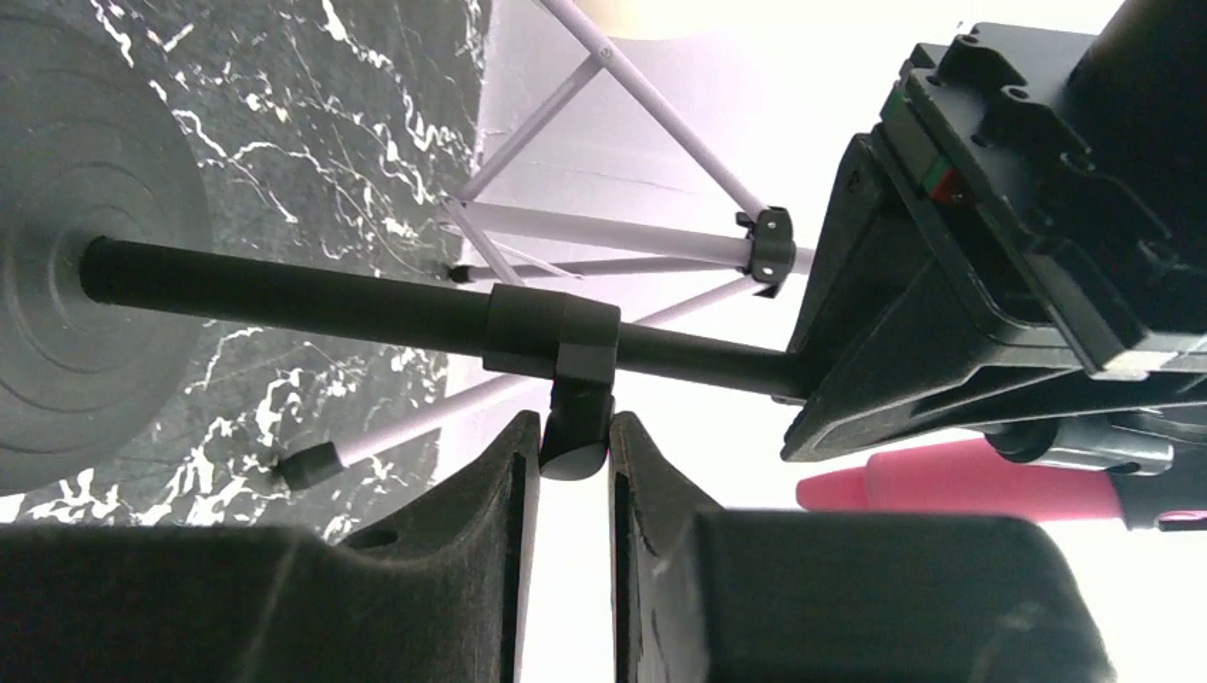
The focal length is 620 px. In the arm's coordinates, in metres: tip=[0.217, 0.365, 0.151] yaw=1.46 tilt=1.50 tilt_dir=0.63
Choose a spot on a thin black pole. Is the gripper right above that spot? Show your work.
Thin black pole: at (140, 276)
Going straight down, the gripper lands at: (62, 368)
Error right in the image: about 0.024 m
Error up in the image: about 0.001 m
Image right, in the arm's axes = (cos(yaw), sin(yaw)) = (cos(1.46), sin(1.46)) = (0.111, 0.994)
Image up, in the arm's axes = (-sin(yaw), cos(yaw)) = (-0.994, 0.111)
Move = error right * image right + error up * image up = 0.024 * (0.111, 0.994) + 0.001 * (-0.994, 0.111) = (0.002, 0.024) m
New position = tip + move = (0.217, 0.365) + (0.002, 0.024) = (0.219, 0.389) m
Distance to move = sqrt(0.002^2 + 0.024^2) = 0.024 m
Lined up (within 0.02 m)? 0.024 >= 0.02, so no
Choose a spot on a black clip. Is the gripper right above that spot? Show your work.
Black clip: at (769, 231)
Going straight down, the gripper lands at: (62, 368)
Error right in the image: about 0.071 m
Error up in the image: about -0.271 m (measured parallel to the ground, though from here the point appears above the landing spot)
Image right, in the arm's axes = (cos(yaw), sin(yaw)) = (cos(1.46), sin(1.46)) = (0.111, 0.994)
Image up, in the arm's axes = (-sin(yaw), cos(yaw)) = (-0.994, 0.111)
Move = error right * image right + error up * image up = 0.071 * (0.111, 0.994) + (-0.271) * (-0.994, 0.111) = (0.277, 0.040) m
New position = tip + move = (0.217, 0.365) + (0.277, 0.040) = (0.494, 0.405) m
Distance to move = sqrt(0.277^2 + 0.040^2) = 0.280 m
Lined up (within 0.02 m)? 0.280 >= 0.02, so no
